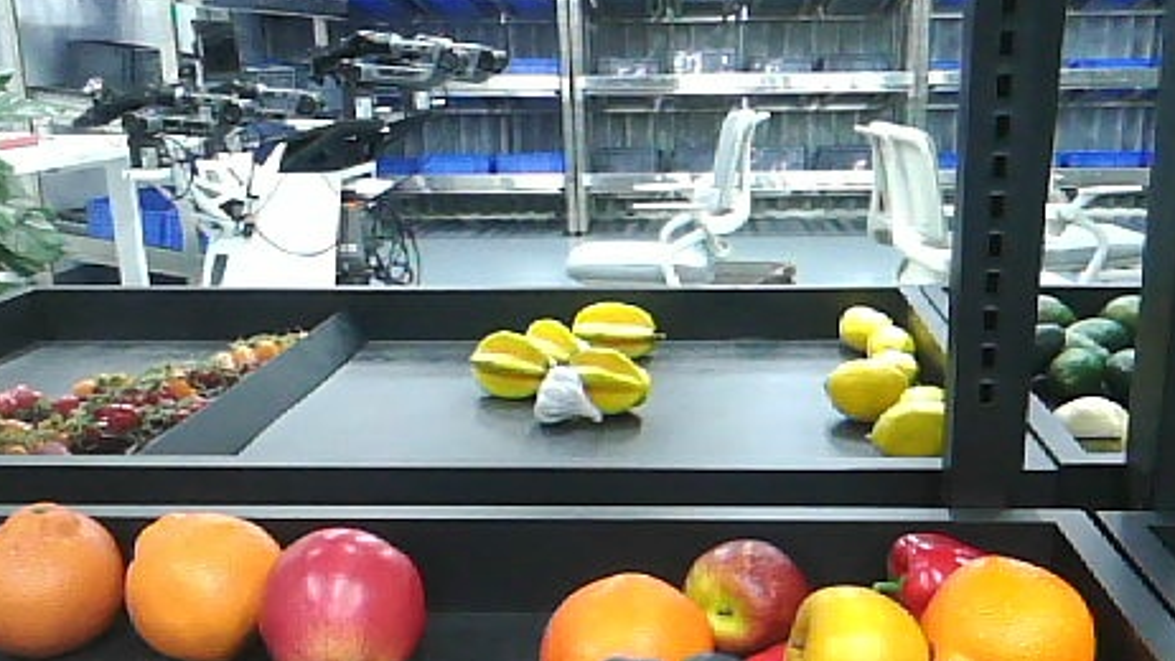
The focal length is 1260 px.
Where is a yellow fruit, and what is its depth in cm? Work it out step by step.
Pixel: (863, 387)
Opposite edges: (840, 410), (889, 362)
Span in pixels = √((889 - 840)² + (410 - 362)²) = 69 px
True span ≈ 6.9 cm
Distance = focal length × true span / span in pixels = 1260 × 6.9 / 69 = 126.0 cm
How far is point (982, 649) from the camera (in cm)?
68.0
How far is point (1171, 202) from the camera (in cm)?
81.5
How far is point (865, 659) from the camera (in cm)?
66.9
